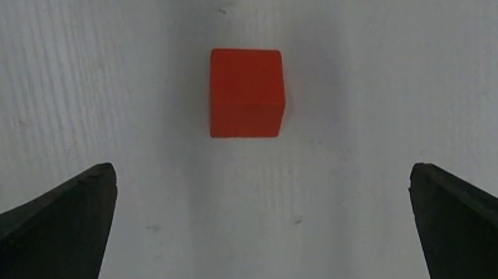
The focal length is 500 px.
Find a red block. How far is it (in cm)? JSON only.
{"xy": [249, 101], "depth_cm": 19.6}
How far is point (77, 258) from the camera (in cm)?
11.6
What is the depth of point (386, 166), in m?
0.228
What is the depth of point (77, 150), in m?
0.211
